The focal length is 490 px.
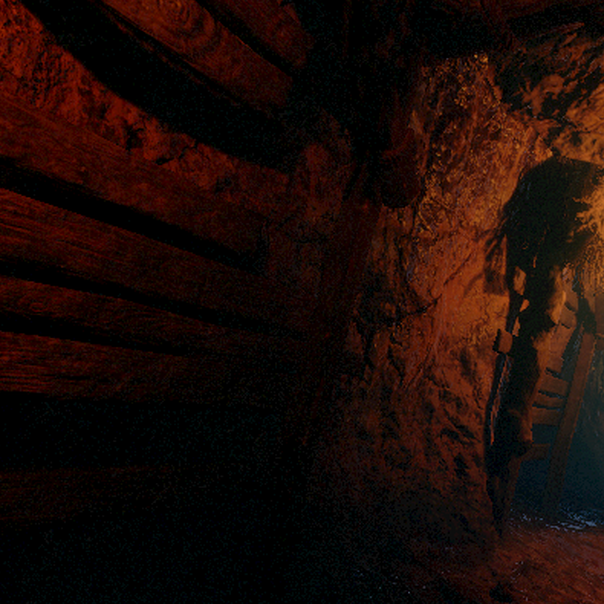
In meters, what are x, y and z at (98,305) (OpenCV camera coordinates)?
(-0.83, 0.02, 2.05)

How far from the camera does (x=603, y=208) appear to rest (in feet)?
17.0

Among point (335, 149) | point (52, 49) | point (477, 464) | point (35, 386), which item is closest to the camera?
point (35, 386)

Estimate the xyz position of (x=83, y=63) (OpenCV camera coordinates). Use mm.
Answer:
(-923, -1006, 2202)

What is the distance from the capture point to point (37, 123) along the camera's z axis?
70.9 inches

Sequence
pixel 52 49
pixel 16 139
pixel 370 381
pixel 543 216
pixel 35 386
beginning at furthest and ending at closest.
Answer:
1. pixel 543 216
2. pixel 370 381
3. pixel 52 49
4. pixel 35 386
5. pixel 16 139

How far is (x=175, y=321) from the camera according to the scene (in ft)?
7.60

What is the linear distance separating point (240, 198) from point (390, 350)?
196 centimetres

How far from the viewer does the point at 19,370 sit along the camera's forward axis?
1865mm

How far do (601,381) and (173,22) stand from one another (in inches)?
439

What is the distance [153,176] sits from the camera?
2.13 m

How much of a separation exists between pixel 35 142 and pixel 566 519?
329 inches

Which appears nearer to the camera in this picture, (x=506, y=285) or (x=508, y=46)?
(x=508, y=46)

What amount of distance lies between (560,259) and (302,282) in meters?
3.71

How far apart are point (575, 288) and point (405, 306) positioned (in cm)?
450

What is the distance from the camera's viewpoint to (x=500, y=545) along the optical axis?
16.8ft

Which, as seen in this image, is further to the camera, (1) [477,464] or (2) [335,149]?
(1) [477,464]

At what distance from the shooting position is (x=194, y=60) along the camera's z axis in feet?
7.26

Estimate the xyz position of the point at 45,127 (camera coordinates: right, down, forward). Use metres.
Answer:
(-0.90, -0.61, 1.82)

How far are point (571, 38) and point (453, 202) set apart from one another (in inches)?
58.7

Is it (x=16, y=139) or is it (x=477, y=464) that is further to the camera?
(x=477, y=464)

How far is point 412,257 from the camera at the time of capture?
13.7 feet

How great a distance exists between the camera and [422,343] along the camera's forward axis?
4.36 m
